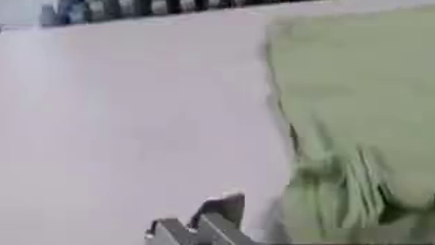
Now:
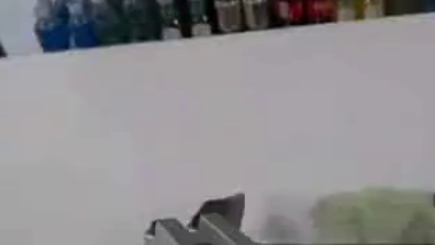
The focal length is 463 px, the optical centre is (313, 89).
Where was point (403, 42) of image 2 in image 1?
[350, 15]
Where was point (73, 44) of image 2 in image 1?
hidden
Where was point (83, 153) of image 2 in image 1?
[102, 86]
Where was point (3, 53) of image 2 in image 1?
hidden
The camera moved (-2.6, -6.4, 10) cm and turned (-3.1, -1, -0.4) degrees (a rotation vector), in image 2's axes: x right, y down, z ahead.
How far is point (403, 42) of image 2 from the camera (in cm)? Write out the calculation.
Same point in image 1: (350, 15)
Lens distortion: small
Corrected for the turn = (350, 15) rotated by (3.1, 1, 0.4) degrees = (359, -11)
Parallax in y = -11 - 42 = -53 px
Pixels from centre = -11 - 89 = -100 px
Depth = (focal length * move down - pixels from centre * move ahead) / parallax = (463 * (-6.4) - (-100) * 10) / (-53) = (-2963.2 - (-1000)) / (-53) = -1963.2 / (-53) = 37.0 cm
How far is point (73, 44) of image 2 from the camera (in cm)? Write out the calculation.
Same point in image 1: hidden, so can't triangulate
Depth by eye: about 112.3 cm
